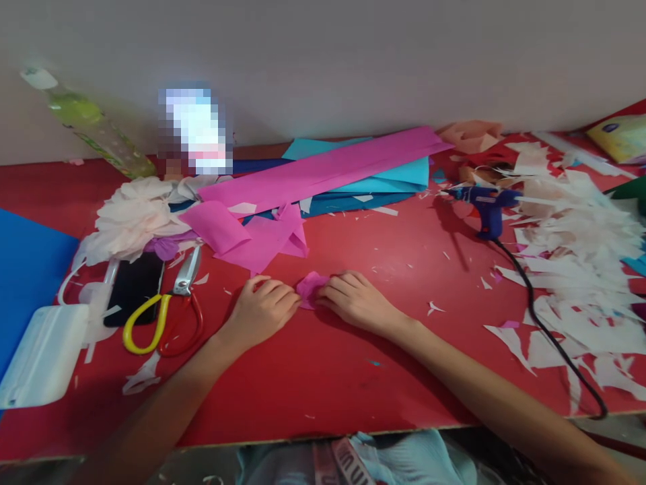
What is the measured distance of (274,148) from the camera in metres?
0.44

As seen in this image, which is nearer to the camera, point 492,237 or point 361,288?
point 361,288

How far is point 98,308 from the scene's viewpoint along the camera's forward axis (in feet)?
0.87

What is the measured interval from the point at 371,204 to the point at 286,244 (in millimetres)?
196

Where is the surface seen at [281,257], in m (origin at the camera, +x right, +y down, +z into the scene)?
(-0.072, 0.034, 0.351)

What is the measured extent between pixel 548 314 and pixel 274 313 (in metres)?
0.41

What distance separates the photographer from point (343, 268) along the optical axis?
13.92 inches

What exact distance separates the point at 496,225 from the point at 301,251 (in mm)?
322

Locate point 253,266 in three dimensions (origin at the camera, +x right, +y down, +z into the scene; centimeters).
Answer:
(-11.6, 5.4, 33.7)

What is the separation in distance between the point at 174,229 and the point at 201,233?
0.148ft

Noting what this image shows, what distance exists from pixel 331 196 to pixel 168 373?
44.5cm

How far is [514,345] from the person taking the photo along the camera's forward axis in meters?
0.34

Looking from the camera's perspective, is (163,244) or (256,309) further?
(163,244)

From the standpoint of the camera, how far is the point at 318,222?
393mm

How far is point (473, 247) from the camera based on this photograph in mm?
414

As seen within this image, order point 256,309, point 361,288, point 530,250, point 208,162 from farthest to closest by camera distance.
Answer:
point 530,250, point 208,162, point 361,288, point 256,309

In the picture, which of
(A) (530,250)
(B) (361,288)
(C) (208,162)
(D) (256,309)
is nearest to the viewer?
(D) (256,309)

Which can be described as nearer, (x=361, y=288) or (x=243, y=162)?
(x=361, y=288)

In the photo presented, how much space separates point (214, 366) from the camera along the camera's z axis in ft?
0.75

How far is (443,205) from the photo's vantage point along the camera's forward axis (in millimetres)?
449

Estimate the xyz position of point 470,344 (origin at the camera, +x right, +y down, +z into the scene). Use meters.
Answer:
(0.199, 0.187, 0.325)

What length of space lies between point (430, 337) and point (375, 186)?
33.5 cm

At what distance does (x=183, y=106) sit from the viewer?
35.3cm
